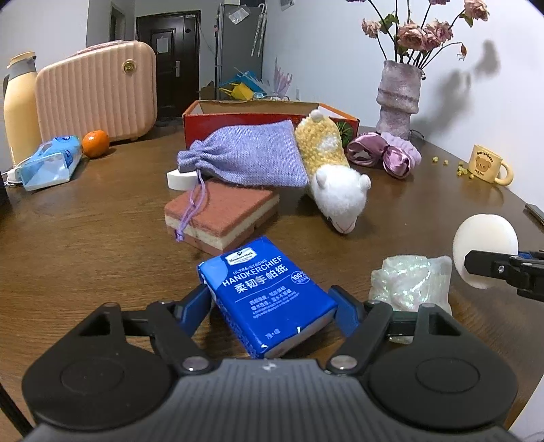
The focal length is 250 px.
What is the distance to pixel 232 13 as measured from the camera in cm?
216.3

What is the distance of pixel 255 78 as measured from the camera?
2.44m

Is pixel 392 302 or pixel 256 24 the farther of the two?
pixel 256 24

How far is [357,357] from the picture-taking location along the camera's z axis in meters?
0.06

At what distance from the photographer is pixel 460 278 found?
0.655 ft

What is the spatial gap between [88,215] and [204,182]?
0.516 feet

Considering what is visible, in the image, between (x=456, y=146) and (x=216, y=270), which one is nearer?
(x=216, y=270)

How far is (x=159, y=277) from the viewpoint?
188 mm

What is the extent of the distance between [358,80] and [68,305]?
4.672ft

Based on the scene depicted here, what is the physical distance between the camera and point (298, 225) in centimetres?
26.0

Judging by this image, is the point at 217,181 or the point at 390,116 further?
the point at 390,116

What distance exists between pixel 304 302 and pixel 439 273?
83 mm

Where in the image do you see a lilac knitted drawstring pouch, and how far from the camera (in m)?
[248, 159], 0.239 m

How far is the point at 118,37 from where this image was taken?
2.55 m

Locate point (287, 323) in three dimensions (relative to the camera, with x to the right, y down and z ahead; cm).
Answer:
(0.8, 4.7, 11.9)

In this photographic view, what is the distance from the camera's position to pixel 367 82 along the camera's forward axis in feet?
3.46

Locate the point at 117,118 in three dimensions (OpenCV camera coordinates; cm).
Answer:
(-34.0, -24.1, 45.3)

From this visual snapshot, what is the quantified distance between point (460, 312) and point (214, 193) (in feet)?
0.83
